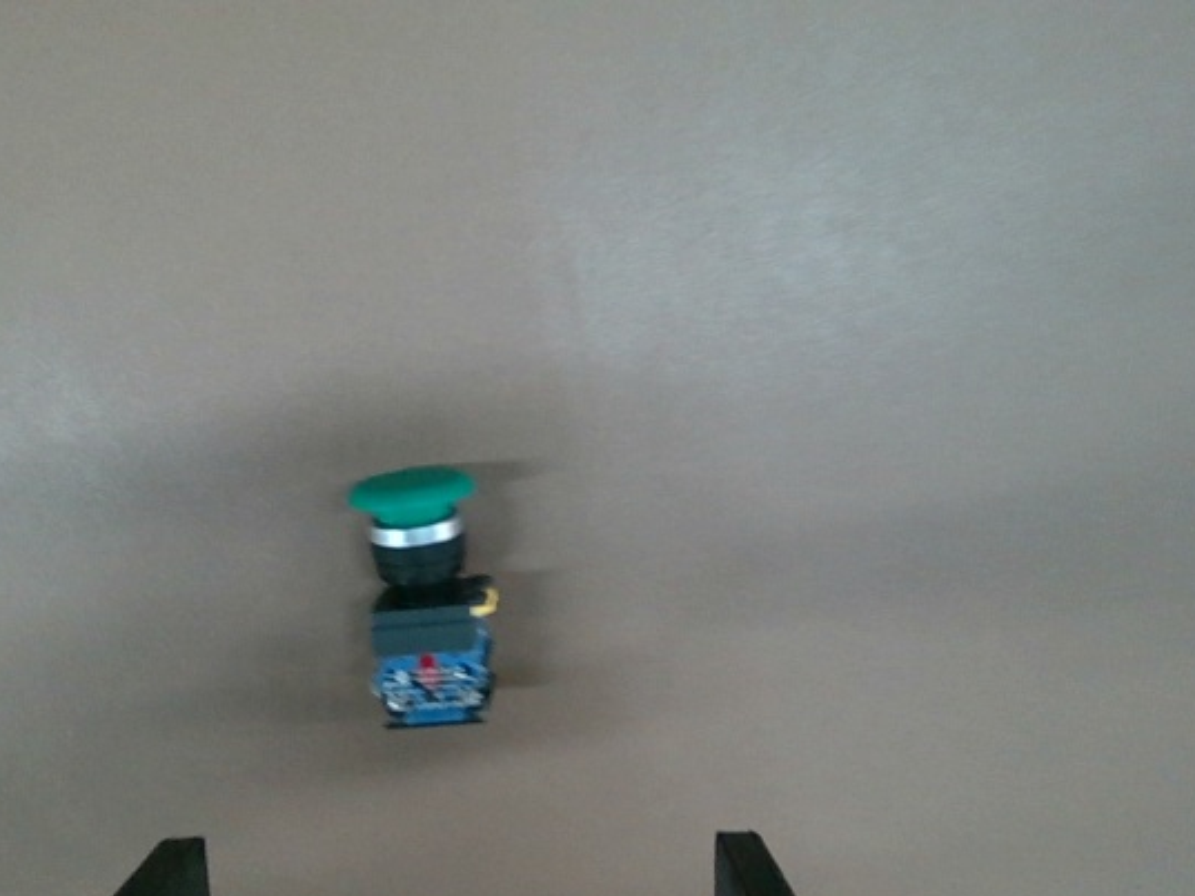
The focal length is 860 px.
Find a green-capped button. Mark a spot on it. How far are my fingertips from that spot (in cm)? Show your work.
Where the fingertips would meet: pixel (462, 850), depth ≈ 16.4 cm
Green-capped button: pixel (408, 499), depth ≈ 24.6 cm
Forward = object depth − fingertip depth = 24.6 − 16.4 = 8.2 cm
Right of the fingertips ≈ -2.1 cm
Down from the fingertips ≈ -7.1 cm
Straight-line distance = √(forward² + right² + down²) = √(8.2² + (-2.1)² + (-7.1)²) = 11.0 cm
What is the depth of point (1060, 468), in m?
0.269
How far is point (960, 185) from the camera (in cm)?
25.2
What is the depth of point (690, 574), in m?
0.282
